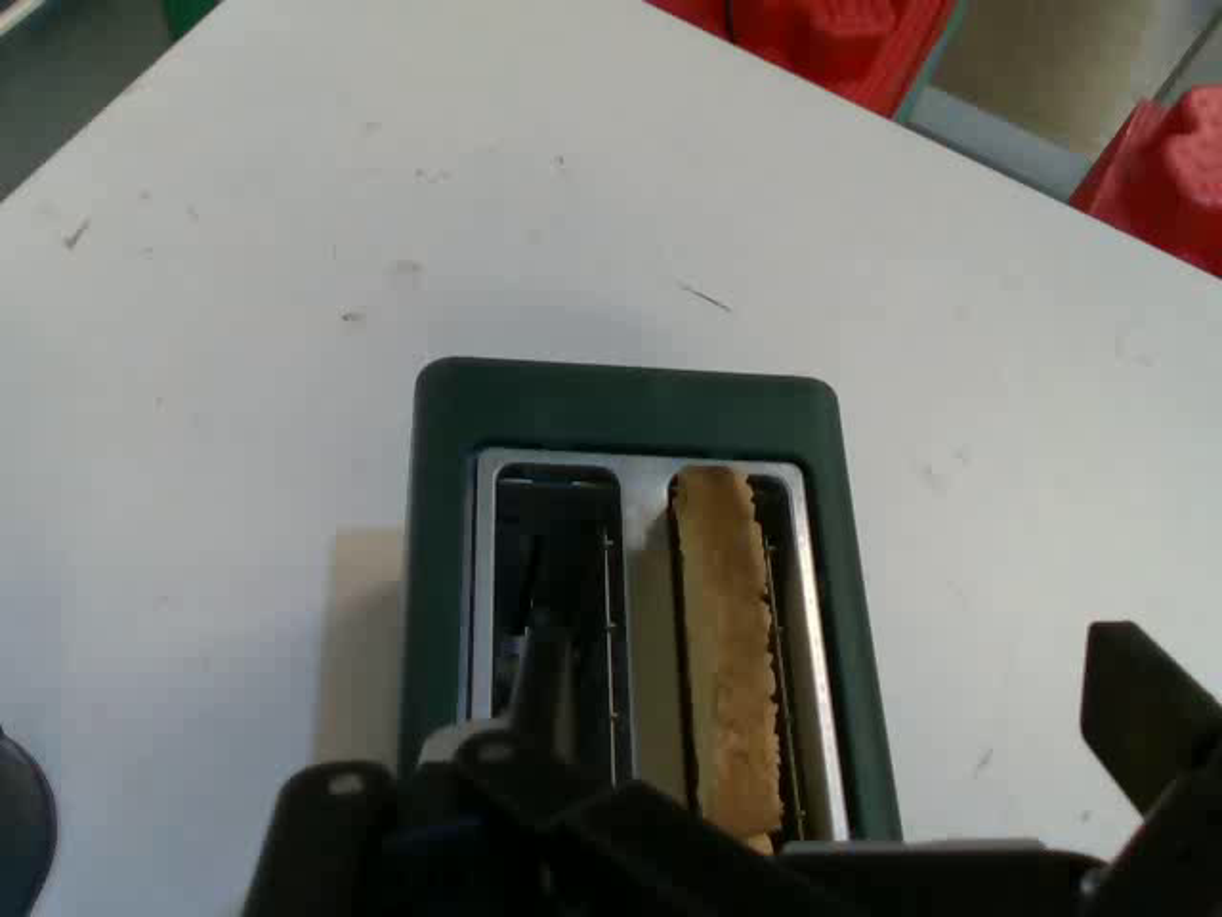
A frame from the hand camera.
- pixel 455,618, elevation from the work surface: 6.2 inches.
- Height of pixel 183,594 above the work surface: 0.0 inches.
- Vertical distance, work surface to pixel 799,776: 5.8 inches.
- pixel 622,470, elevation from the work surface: 6.3 inches.
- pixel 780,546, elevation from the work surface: 5.9 inches.
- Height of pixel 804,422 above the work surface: 6.3 inches.
